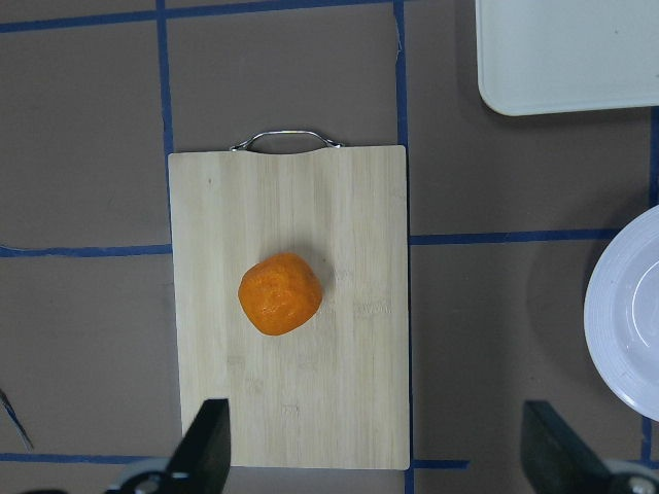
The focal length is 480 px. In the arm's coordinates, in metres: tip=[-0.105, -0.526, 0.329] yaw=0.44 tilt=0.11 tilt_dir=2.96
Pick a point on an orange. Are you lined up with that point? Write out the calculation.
Orange: pixel (280, 293)
Going straight down, the gripper lands at: (375, 288)
Offset right in the image: about -0.082 m
Offset up in the image: about 0.006 m
Image right, in the arm's axes = (cos(yaw), sin(yaw)) = (cos(0.44), sin(0.44)) = (0.905, 0.426)
Image up, in the arm's axes = (-sin(yaw), cos(yaw)) = (-0.426, 0.905)
Move = offset right * image right + offset up * image up = -0.082 * (0.905, 0.426) + 0.006 * (-0.426, 0.905) = (-0.077, -0.030) m
Goal = tip + move = (-0.105, -0.526) + (-0.077, -0.030) = (-0.182, -0.556) m
Distance to move = sqrt((-0.077)^2 + (-0.030)^2) = 0.083 m
Lined up (within 0.02 m)? 0.083 >= 0.02, so no
